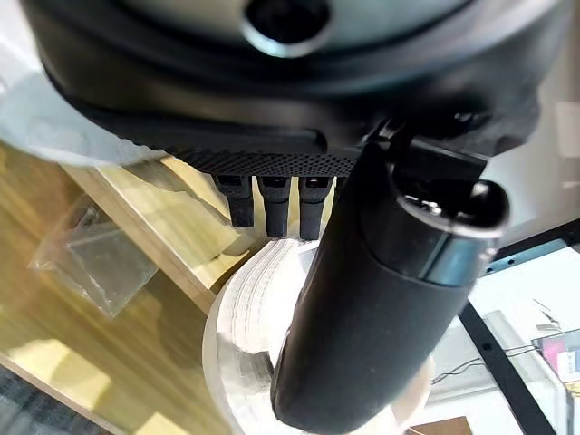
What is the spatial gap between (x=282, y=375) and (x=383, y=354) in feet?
0.132

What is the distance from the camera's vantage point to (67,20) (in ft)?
0.129

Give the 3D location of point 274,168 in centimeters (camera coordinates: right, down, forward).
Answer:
(-0.9, -1.8, 8.2)

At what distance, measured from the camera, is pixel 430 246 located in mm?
49

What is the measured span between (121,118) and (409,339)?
0.248ft

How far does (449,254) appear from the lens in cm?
5.0

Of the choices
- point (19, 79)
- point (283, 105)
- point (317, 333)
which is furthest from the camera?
point (19, 79)

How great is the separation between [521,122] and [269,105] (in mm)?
49

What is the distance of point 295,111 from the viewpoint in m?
0.051

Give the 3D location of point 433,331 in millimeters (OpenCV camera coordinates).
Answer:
(29, 23, 61)

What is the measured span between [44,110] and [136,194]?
0.050m

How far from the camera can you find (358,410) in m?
0.078

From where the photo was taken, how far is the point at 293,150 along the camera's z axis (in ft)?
0.201

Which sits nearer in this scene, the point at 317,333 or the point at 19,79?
the point at 317,333

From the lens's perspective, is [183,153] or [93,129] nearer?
[183,153]

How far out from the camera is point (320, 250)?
6.9 centimetres

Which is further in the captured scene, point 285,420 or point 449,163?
point 285,420

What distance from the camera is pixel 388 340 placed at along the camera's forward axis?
0.062 m

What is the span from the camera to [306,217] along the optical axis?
0.161 m

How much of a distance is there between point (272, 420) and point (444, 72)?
0.148 metres

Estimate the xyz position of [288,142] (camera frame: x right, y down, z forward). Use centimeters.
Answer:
(-0.3, -1.8, 5.8)

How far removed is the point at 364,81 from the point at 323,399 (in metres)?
0.080

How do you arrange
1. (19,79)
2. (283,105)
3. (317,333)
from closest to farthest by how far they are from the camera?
(283,105), (317,333), (19,79)
